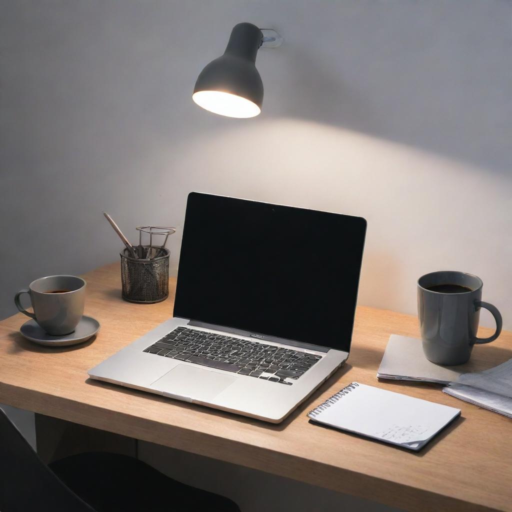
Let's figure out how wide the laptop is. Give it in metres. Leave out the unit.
0.35
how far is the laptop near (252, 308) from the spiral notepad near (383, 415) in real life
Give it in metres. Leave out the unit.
0.34
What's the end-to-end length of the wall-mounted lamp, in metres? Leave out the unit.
0.16
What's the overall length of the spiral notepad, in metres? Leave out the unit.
0.20
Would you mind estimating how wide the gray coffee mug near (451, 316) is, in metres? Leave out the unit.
0.13
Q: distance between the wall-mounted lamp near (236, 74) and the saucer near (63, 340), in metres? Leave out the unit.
0.52
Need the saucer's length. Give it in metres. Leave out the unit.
0.12
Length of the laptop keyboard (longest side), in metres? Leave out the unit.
0.27
